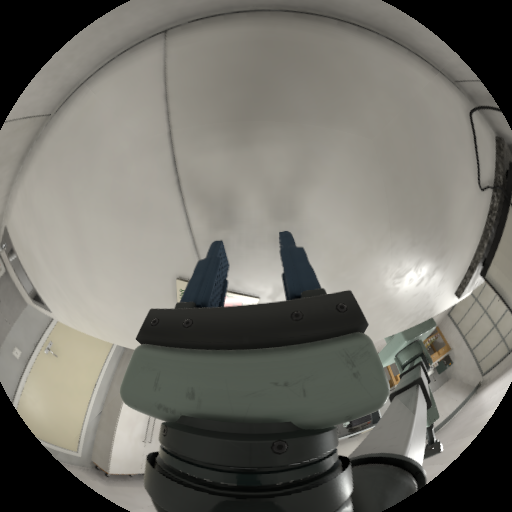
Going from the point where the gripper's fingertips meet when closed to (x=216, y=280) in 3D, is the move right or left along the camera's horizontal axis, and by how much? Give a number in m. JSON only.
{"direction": "left", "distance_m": 0.024}

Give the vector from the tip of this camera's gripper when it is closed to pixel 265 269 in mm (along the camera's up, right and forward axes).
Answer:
(-21, 14, 41)

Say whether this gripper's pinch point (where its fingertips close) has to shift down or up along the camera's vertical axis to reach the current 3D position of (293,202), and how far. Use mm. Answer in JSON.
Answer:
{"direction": "up", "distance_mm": 44}

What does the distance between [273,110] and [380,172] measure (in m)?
0.122

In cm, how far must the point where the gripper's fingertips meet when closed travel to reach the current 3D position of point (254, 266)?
4.3

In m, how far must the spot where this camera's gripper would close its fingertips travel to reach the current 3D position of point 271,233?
0.030

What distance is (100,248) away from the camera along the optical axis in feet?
0.583

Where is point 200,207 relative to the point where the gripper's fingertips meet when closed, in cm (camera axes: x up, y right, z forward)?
(4.1, -5.1, 0.2)

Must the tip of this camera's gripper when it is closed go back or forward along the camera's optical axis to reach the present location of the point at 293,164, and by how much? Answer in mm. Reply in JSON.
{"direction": "back", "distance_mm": 19}

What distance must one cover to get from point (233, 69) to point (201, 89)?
3.4 cm

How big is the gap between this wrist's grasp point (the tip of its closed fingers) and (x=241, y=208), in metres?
0.040

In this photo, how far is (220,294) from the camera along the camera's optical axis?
0.391 ft

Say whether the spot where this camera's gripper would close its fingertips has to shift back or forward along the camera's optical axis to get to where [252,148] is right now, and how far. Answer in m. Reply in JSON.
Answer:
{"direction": "back", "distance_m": 0.026}

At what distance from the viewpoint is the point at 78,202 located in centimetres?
13.8

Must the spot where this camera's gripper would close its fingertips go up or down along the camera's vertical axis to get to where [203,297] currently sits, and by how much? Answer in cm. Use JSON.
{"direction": "down", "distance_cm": 2.9}

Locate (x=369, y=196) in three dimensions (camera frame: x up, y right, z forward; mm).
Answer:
(62, 119, 146)

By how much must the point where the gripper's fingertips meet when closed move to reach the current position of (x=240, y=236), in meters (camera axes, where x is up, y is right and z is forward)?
(0.014, -0.013, 0.019)

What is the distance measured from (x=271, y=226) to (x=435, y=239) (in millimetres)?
276

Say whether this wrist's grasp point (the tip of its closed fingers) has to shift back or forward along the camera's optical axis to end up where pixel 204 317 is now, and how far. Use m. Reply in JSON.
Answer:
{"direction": "back", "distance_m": 0.089}

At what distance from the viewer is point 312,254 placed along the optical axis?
0.184m
